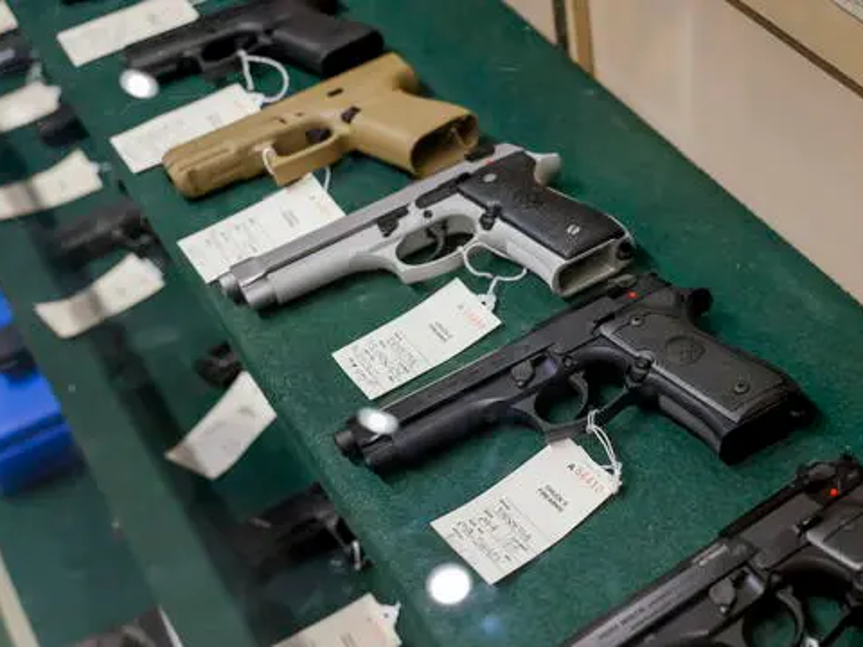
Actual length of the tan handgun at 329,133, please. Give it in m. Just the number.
0.177
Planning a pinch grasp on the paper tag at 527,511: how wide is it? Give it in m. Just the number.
0.039
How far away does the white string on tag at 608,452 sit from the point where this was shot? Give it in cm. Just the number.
94.6
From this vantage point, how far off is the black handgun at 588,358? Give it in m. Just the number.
0.962
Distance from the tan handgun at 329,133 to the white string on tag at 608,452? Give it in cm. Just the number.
29.5
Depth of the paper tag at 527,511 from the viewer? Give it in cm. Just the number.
92.8
